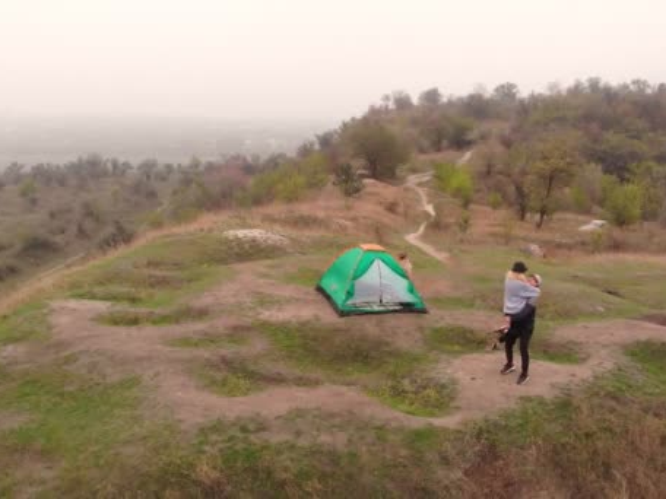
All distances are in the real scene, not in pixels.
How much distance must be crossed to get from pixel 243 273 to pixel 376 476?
36.4ft

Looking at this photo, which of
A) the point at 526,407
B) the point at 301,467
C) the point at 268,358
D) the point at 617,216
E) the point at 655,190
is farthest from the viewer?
the point at 655,190

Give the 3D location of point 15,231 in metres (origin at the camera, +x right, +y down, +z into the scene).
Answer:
(-38.42, -2.21, 69.87)

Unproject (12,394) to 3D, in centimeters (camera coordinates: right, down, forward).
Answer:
(-591, 268, 1065)

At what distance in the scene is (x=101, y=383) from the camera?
1090 centimetres

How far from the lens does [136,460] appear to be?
8405 millimetres

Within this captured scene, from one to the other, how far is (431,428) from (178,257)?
47.4 feet

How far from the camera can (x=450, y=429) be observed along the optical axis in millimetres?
9368

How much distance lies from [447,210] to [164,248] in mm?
28276

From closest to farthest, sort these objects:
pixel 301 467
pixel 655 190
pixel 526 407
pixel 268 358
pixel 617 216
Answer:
pixel 301 467 < pixel 526 407 < pixel 268 358 < pixel 617 216 < pixel 655 190

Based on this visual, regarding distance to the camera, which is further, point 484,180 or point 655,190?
point 484,180

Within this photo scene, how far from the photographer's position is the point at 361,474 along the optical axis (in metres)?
8.38

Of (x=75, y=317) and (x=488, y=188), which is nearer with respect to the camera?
(x=75, y=317)

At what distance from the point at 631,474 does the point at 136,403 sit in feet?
27.2

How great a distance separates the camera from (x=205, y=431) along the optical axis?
29.7 feet

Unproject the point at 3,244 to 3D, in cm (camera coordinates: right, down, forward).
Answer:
(-3710, -58, 6509)

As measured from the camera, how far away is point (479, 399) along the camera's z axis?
413 inches

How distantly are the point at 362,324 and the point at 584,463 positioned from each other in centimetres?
620

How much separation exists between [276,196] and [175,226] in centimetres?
1785

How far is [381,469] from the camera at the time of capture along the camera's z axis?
27.8ft

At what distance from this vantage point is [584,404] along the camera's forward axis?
10306mm

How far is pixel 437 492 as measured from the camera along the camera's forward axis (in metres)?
8.25
